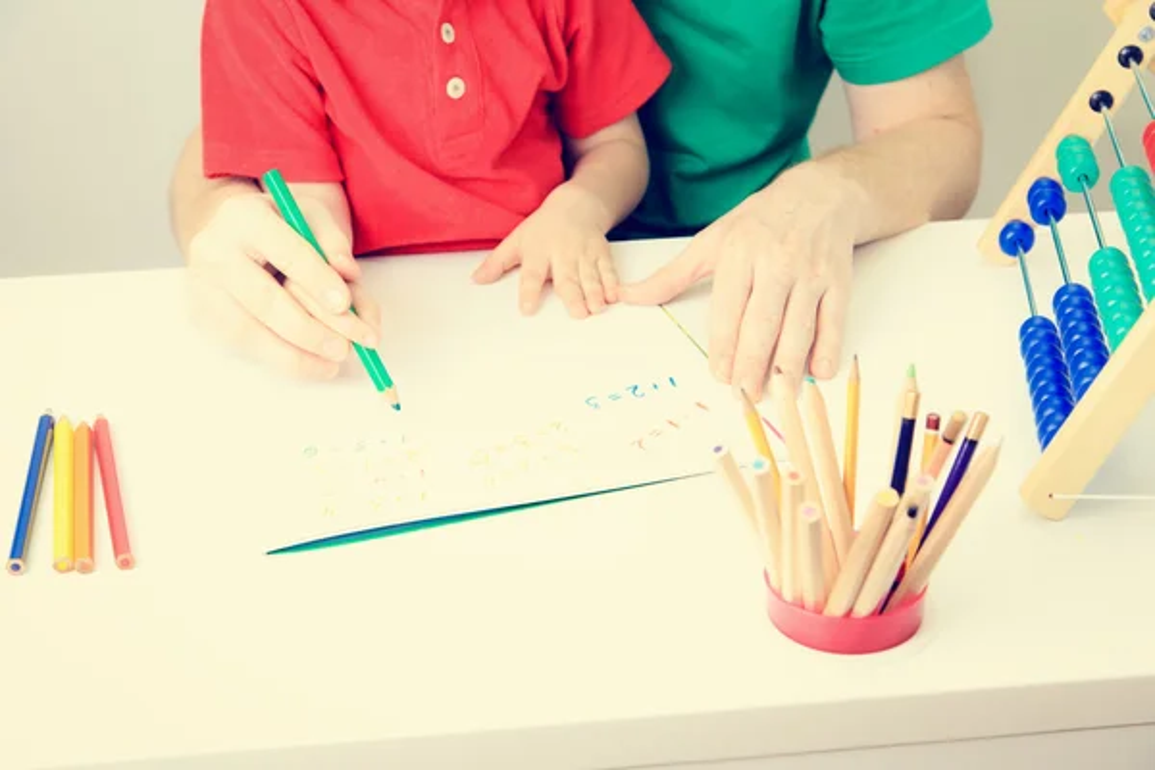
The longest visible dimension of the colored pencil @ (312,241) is 18.7 cm.
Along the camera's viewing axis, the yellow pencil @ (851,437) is 106.3 cm out.
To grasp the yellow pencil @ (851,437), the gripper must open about 0.6 cm.
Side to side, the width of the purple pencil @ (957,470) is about 0.8 cm.
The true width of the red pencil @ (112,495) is 0.9 cm.
